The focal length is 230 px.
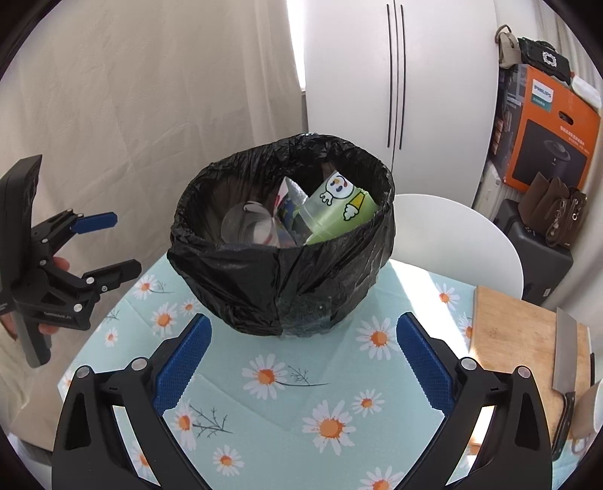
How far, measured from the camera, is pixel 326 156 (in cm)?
31.1

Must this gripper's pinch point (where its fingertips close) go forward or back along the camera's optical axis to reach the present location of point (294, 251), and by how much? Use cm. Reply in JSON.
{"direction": "forward", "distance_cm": 2.7}

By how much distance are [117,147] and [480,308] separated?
33.08 inches

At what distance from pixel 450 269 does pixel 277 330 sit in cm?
36.4

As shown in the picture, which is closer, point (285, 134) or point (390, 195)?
point (390, 195)

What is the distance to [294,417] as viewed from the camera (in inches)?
8.70

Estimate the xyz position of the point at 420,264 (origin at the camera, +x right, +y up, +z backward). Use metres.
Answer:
(0.239, -0.027, -0.420)

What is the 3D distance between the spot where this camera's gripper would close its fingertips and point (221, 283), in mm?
86

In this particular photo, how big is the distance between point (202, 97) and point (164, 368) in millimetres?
797

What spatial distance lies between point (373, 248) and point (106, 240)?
2.129 feet

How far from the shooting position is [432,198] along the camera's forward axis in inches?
15.58

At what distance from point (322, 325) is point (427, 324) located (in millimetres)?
181

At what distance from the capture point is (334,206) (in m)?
0.217

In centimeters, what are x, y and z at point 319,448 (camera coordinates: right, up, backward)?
(2.0, -22.2, -19.0)

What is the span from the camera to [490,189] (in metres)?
0.790

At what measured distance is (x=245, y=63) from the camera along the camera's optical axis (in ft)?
2.159

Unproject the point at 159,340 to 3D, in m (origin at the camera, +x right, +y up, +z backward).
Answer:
(-0.225, -0.144, -0.301)

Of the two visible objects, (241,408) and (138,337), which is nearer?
(241,408)

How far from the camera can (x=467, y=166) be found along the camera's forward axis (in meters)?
0.887

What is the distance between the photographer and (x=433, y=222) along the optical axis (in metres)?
0.404

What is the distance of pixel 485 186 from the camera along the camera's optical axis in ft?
2.754

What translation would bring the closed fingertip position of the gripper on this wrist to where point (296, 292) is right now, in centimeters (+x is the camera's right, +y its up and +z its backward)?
(-0.5, 0.3, -5.6)

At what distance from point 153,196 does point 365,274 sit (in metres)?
0.645

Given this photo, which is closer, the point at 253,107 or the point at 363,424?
the point at 363,424

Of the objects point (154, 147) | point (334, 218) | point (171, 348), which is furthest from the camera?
point (154, 147)

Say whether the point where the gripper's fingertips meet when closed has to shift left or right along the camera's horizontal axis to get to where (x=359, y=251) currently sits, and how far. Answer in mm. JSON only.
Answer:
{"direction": "right", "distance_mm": 44}

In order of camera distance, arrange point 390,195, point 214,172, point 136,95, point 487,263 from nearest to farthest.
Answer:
point 390,195, point 214,172, point 487,263, point 136,95
